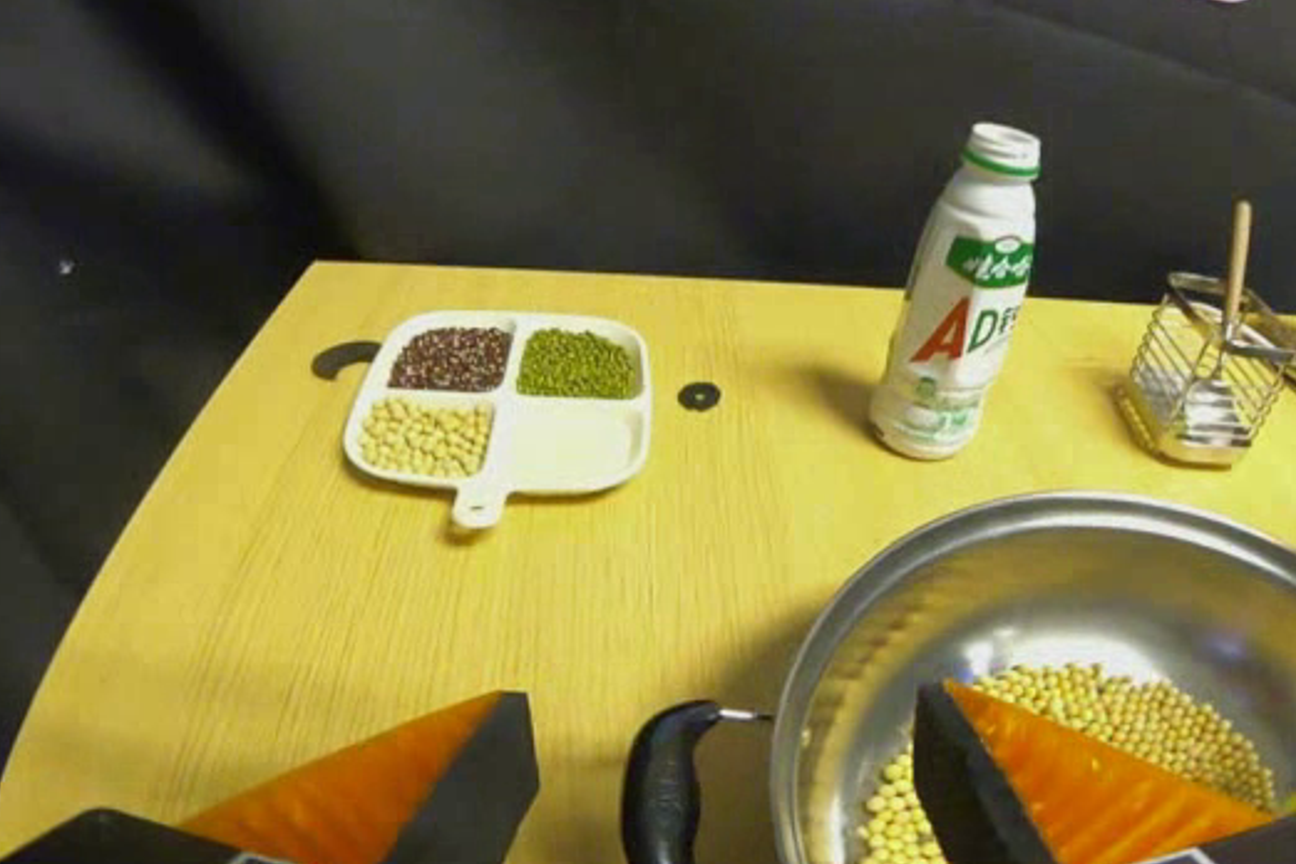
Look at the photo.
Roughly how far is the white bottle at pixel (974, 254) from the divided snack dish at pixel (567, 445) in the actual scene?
The actual distance between the white bottle at pixel (974, 254) and the divided snack dish at pixel (567, 445) is close to 22.9 centimetres.
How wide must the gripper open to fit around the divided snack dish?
Edge to edge, the divided snack dish spans 16.2 centimetres.
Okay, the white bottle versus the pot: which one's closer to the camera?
Of the white bottle and the pot, the shallower in depth is the pot.
